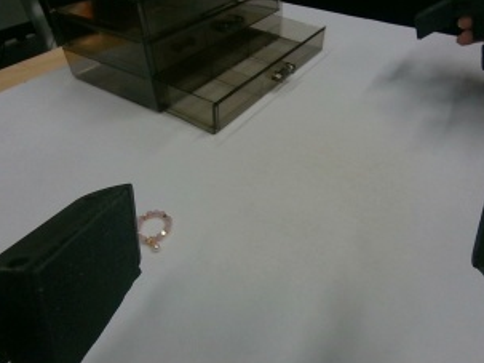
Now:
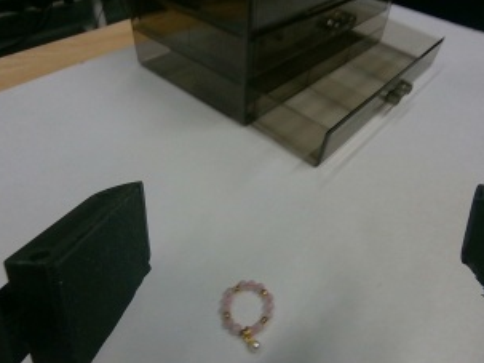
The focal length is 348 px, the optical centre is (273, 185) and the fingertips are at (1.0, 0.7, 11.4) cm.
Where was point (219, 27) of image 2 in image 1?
[130, 40]
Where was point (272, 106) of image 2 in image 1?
[182, 95]
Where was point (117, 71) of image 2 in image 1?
[55, 85]
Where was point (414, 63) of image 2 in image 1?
[297, 47]
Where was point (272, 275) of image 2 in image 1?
[173, 206]
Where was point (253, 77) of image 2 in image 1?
[156, 72]
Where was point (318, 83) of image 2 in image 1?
[223, 75]
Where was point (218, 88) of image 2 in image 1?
[135, 86]
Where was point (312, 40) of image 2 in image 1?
[207, 40]
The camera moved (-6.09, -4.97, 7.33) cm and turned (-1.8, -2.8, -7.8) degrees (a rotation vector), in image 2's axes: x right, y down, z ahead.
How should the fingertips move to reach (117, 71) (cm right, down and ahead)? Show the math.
Same point in image 1: (55, 85)
Lens distortion: small
With the camera's turn undone = (55, 85) rotated by (1.8, 2.8, 7.8) degrees = (92, 49)
Shift in x = 92 - 117 = -25 px
Pixels from centre = 92 - 273 = -181 px
Depth = (focal length * move right - pixels from centre * move ahead) / shift = (348 * (-6.09) - (-181) * 7.33) / (-25) = (-2119.32 - (-1326.73)) / (-25) = -792.59 / (-25) = 31.7 cm
Right of the camera ≈ -14.3 cm
Down from the camera ≈ -10.5 cm
Offset = (right, down, depth) - fingertips = (-14.3, -10.5, 31.7) - (1.0, 0.7, 11.4) = (-15.3, -11.2, 20.3) cm
Is that point where the fingertips would close? no
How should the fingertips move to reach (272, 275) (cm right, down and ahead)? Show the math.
Same point in image 1: (173, 206)
Lens distortion: small
With the camera's turn undone = (173, 206) rotated by (1.8, 2.8, 7.8) degrees = (190, 182)
Shift in y = 182 - 275 = -93 px
Pixels from centre = 182 - 185 = -3 px
Depth = (focal length * move down - pixels from centre * move ahead) / shift = (348 * (-4.97) - (-3) * 7.33) / (-93) = (-1729.56 - (-21.99)) / (-93) = -1707.57 / (-93) = 18.4 cm
Right of the camera = (x - centre x) * depth / focal length = (272 - 273) * 18.4 / 348 = -0.1 cm
Down from the camera = (y - centre y) * depth / focal length = (275 - 185) * 18.4 / 348 = 4.8 cm
Offset = (right, down, depth) - fingertips = (-0.1, 4.8, 18.4) - (1.0, 0.7, 11.4) = (-1.1, 4.1, 7.0) cm
Is that point where the fingertips would close? no
